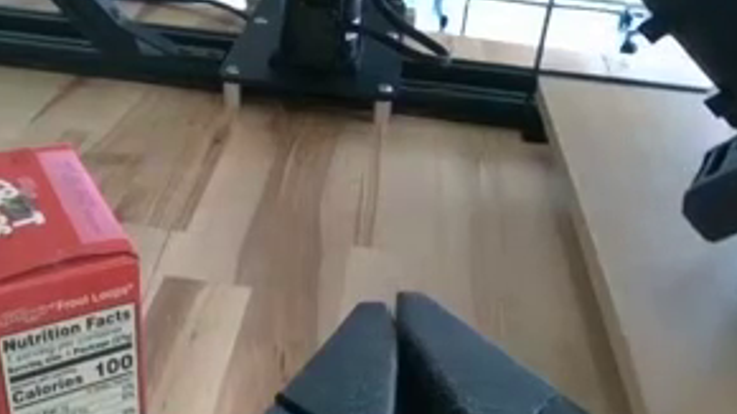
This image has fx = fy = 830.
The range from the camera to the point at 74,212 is 22.7 cm.
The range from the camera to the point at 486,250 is 45.4 cm.
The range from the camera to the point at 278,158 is 51.9 cm.
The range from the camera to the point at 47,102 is 55.0 cm.
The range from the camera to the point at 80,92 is 56.7 cm.
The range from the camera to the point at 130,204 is 45.4 cm.
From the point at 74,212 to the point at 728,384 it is 24.1 cm.
